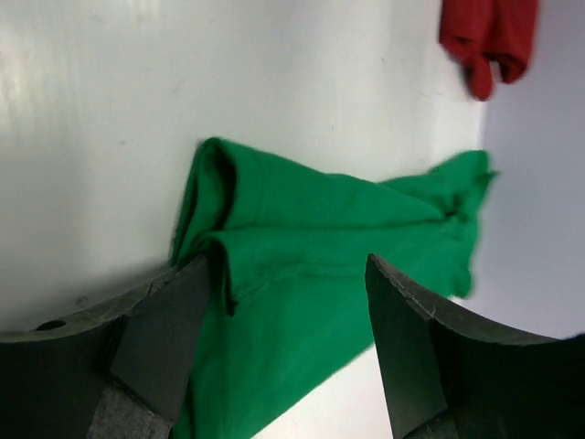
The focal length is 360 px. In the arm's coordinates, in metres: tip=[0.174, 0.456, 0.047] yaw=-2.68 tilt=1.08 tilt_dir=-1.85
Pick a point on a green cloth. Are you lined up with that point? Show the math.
Green cloth: at (287, 230)
Spot straight below the gripper: (251, 253)
Offset right in the image ≈ 0.030 m
Offset up in the image ≈ 0.005 m
Image right, in the arm's axes = (cos(yaw), sin(yaw)) = (cos(-2.68), sin(-2.68)) = (-0.895, -0.445)
Image up, in the arm's axes = (-sin(yaw), cos(yaw)) = (0.445, -0.895)
Move = offset right · image right + offset up · image up = 0.030 · (-0.895, -0.445) + 0.005 · (0.445, -0.895) = (-0.025, -0.018) m
Target = tip + move = (0.174, 0.456) + (-0.025, -0.018) = (0.149, 0.438) m
Distance to move = √((-0.025)² + (-0.018)²) = 0.031 m
Lined up (within 0.02 m)? 0.031 ≥ 0.02, so no
